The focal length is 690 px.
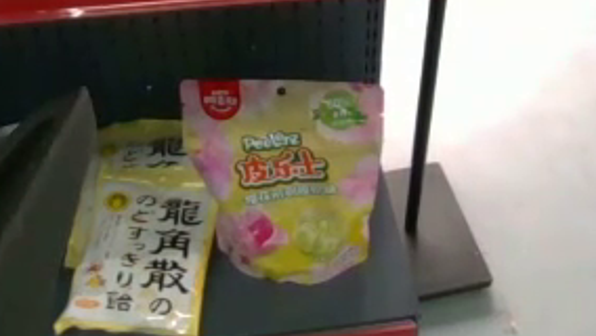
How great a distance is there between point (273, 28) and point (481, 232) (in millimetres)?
803

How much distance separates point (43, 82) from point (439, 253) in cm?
84.1

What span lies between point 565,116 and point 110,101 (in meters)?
1.190

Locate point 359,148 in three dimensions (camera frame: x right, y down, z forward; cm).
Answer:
(5.1, -1.7, 59.0)

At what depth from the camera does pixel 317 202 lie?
24.63 inches

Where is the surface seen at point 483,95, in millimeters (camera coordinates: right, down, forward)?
(452, -179, 1684)

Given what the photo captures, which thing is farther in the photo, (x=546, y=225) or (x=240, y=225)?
(x=546, y=225)

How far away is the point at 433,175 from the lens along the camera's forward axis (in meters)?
1.469

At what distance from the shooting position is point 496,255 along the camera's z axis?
1376 mm

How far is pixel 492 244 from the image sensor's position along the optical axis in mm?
1392

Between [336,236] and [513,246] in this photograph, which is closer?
[336,236]

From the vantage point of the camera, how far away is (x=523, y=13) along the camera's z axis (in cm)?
188.9

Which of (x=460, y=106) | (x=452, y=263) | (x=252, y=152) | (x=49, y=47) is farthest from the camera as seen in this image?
(x=460, y=106)

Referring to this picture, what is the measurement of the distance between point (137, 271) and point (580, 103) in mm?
1324

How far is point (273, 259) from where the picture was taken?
66.2cm

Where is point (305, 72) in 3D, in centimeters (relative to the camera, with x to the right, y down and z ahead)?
(0.6, -11.4, 81.4)

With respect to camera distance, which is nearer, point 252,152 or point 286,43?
point 252,152

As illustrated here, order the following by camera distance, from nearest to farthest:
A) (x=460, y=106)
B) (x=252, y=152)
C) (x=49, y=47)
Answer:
(x=252, y=152) → (x=49, y=47) → (x=460, y=106)

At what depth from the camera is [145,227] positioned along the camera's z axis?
699mm

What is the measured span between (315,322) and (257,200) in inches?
5.29

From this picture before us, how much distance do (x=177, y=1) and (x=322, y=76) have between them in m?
0.502

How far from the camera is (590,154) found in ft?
5.085

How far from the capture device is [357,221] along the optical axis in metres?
0.650
